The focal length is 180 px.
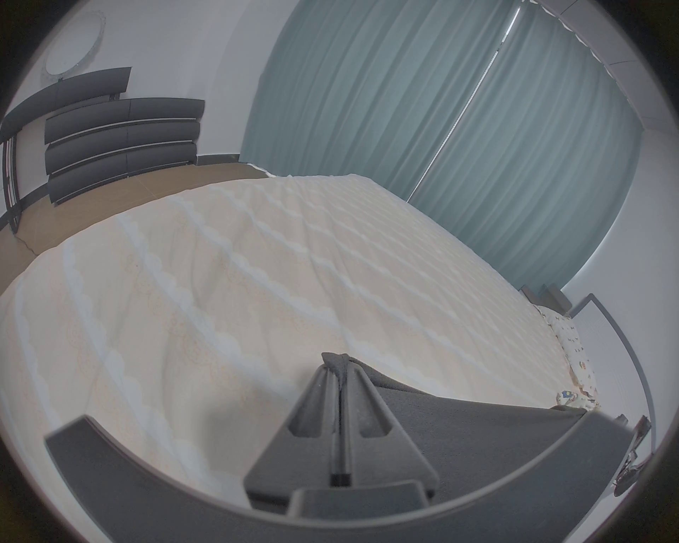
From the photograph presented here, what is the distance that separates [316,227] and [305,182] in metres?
0.23

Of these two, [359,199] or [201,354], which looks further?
[359,199]

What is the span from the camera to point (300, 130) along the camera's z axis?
134.4cm

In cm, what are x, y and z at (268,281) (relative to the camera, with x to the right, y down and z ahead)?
(-7.5, 1.1, 18.8)

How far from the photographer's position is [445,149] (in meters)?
1.02

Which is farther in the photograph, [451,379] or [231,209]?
[231,209]

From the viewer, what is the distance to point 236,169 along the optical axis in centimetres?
152.2

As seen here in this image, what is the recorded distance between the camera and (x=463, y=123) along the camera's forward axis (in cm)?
88.0

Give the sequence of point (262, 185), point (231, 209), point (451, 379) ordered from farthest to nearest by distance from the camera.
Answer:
point (262, 185) > point (231, 209) > point (451, 379)

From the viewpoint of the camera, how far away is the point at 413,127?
1.05 metres

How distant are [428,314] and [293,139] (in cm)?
177.7

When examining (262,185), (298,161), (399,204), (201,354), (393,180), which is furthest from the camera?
(298,161)

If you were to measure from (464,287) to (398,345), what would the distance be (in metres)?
0.35

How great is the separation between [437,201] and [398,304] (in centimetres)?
129.5

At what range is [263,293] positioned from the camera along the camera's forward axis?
17.4 centimetres

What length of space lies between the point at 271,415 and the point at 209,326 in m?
0.08

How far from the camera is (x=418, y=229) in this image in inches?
24.25

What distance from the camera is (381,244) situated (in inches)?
14.81

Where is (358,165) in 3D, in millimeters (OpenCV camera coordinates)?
(155, -835, 1335)

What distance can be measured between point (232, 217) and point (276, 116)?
1790mm

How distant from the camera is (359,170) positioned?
1348mm

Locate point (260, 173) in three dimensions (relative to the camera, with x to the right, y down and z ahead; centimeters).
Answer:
(-80.2, -100.0, 165.8)
